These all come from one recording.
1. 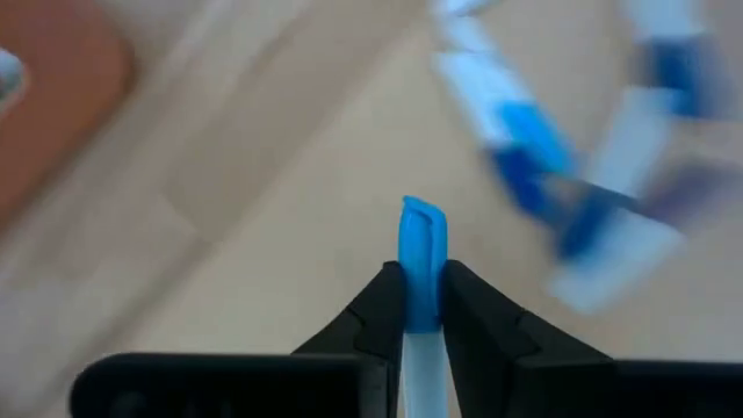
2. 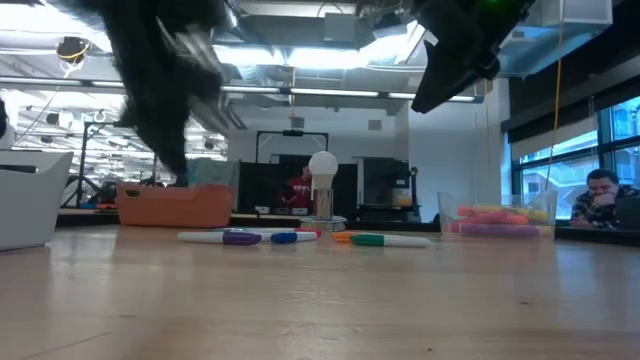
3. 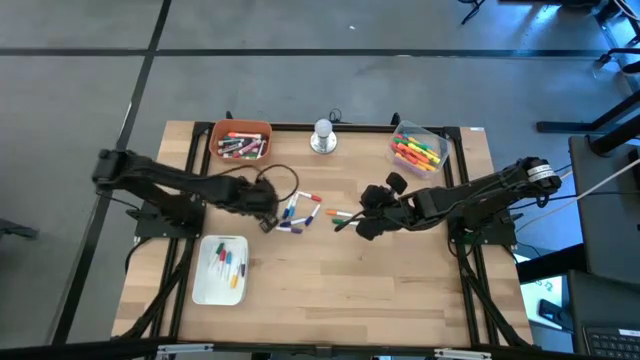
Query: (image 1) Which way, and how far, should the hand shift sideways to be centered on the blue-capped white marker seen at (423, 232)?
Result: 3 millimeters right
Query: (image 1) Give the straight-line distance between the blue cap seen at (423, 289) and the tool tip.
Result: about 14 millimeters
